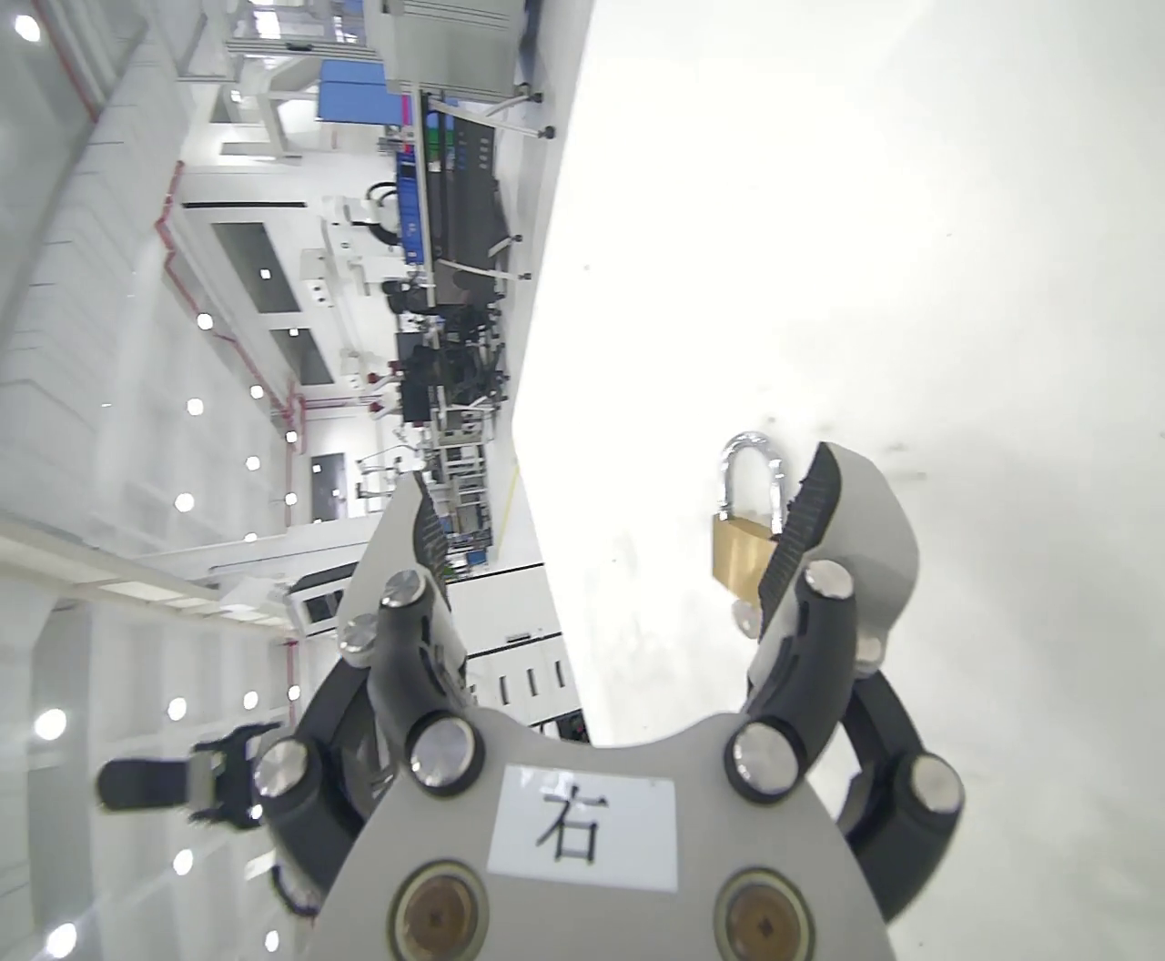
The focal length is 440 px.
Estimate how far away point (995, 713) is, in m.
0.115
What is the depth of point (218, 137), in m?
3.936
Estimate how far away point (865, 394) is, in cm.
13.8
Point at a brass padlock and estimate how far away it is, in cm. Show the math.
Position in the image: (742, 545)
Edges: (738, 597), (759, 433)
Size in pixels = sqrt((759 - 738)**2 + (597 - 433)**2) = 165 px
Actual size ~ 7.6 cm
Distance from the camera = focal length * actual size / size in pixels = 440 * 7.6 / 165 = 20.3 cm
